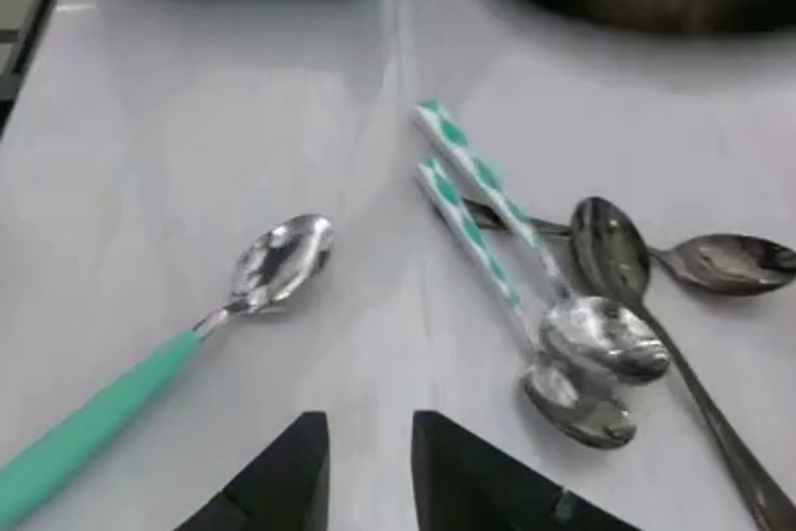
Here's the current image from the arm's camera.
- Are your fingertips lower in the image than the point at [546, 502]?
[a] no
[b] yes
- [a]
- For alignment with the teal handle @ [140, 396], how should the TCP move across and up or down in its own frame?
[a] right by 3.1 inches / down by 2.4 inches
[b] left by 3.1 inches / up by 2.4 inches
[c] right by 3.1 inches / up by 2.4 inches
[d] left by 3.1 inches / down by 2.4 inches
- [d]
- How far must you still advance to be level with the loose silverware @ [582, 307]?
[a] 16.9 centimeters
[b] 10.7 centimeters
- [a]
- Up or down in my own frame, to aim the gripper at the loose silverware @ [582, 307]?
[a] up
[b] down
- [b]
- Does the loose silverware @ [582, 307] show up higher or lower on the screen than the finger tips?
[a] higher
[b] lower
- [a]
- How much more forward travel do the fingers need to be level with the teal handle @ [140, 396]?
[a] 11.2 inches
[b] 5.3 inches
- [b]
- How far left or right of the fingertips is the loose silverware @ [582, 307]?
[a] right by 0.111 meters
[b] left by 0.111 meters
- [a]
